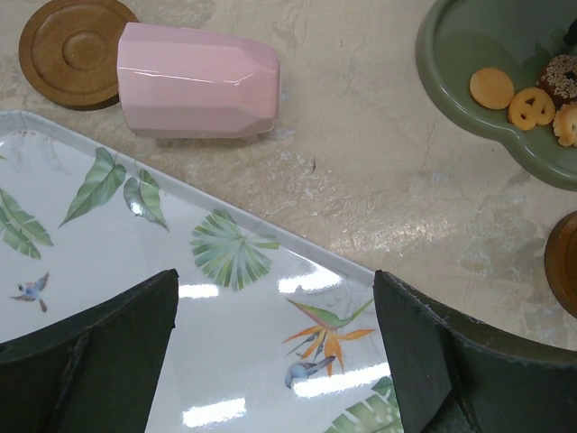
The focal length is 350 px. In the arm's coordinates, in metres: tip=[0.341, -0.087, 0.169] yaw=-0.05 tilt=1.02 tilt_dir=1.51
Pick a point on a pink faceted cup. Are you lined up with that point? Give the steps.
Pink faceted cup: at (191, 83)
Where the gripper would land, going straight down: (277, 280)
Offset right in the picture ≈ -0.061 m
Offset up in the picture ≈ 0.133 m
Picture right, in the arm's axes = (cos(yaw), sin(yaw)) = (cos(-0.05), sin(-0.05)) = (0.999, -0.050)
Picture up, in the arm's axes = (-sin(yaw), cos(yaw)) = (0.050, 0.999)
Move = offset right × picture right + offset up × picture up = -0.061 × (0.999, -0.050) + 0.133 × (0.050, 0.999) = (-0.054, 0.136) m
New position = tip + move = (0.341, -0.087) + (-0.054, 0.136) = (0.287, 0.049) m
Length of the move = √((-0.054)² + 0.136²) = 0.146 m
Lined up (within 0.02 m)? 0.146 ≥ 0.02, so no
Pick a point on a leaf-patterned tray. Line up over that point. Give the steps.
Leaf-patterned tray: at (275, 347)
Where the gripper would land, going straight down: (277, 280)
Offset right in the picture ≈ 0.000 m
Offset up in the picture ≈ -0.054 m
Picture right, in the arm's axes = (cos(yaw), sin(yaw)) = (cos(-0.05), sin(-0.05)) = (0.999, -0.050)
Picture up, in the arm's axes = (-sin(yaw), cos(yaw)) = (0.050, 0.999)
Move = offset right × picture right + offset up × picture up = 0.000 × (0.999, -0.050) + (-0.054) × (0.050, 0.999) = (-0.003, -0.054) m
New position = tip + move = (0.341, -0.087) + (-0.003, -0.054) = (0.338, -0.141) m
Length of the move = √((-0.003)² + (-0.054)²) = 0.054 m
Lined up before moving (within 0.02 m)? 0.054 ≥ 0.02, so no
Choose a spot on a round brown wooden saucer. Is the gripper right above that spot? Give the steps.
Round brown wooden saucer: at (562, 244)
Where the gripper would land, going straight down: (277, 280)
Offset right in the picture ≈ 0.250 m
Offset up in the picture ≈ 0.033 m
Picture right, in the arm's axes = (cos(yaw), sin(yaw)) = (cos(-0.05), sin(-0.05)) = (0.999, -0.050)
Picture up, in the arm's axes = (-sin(yaw), cos(yaw)) = (0.050, 0.999)
Move = offset right × picture right + offset up × picture up = 0.250 × (0.999, -0.050) + 0.033 × (0.050, 0.999) = (0.251, 0.020) m
New position = tip + move = (0.341, -0.087) + (0.251, 0.020) = (0.592, -0.067) m
Length of the move = √(0.251² + 0.020²) = 0.252 m
Lined up (within 0.02 m)? 0.252 ≥ 0.02, so no
